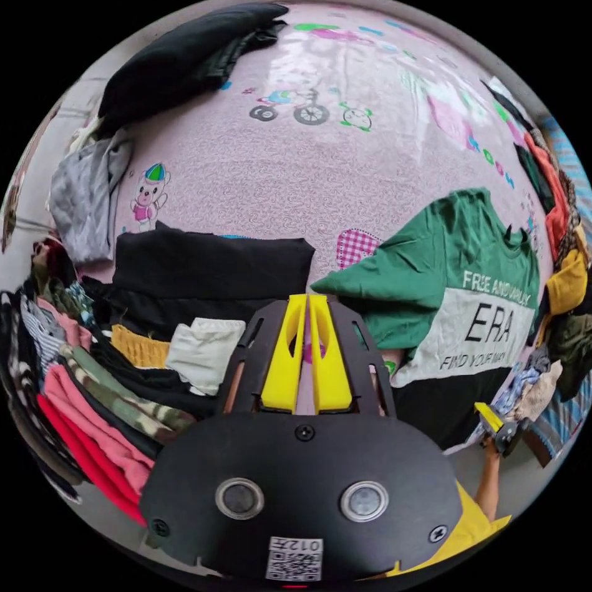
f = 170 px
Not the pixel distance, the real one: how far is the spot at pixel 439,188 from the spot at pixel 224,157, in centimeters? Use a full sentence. Measured in 3D, the distance from the spot at pixel 439,188 to the spot at pixel 224,157 is 35.4 cm.
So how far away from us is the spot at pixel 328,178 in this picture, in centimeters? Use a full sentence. The range from the camera to the spot at pixel 328,178 is 21.5 cm.
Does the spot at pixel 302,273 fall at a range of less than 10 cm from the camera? No
